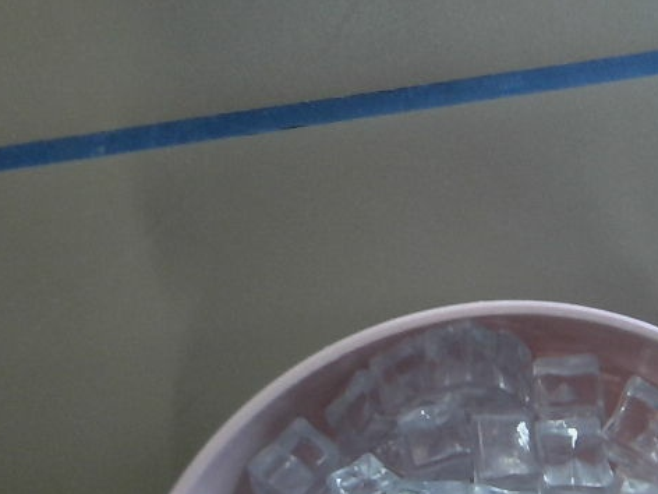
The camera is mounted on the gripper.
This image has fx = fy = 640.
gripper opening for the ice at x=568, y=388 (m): 0.023
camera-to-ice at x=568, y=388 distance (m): 0.212
